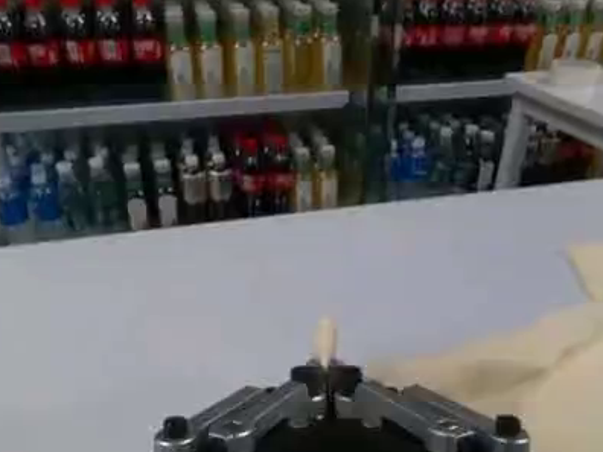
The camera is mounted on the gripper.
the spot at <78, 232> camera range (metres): 1.24
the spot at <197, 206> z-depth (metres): 1.30
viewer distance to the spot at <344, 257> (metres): 0.47
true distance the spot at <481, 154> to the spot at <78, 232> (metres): 1.11
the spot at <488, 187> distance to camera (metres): 1.48
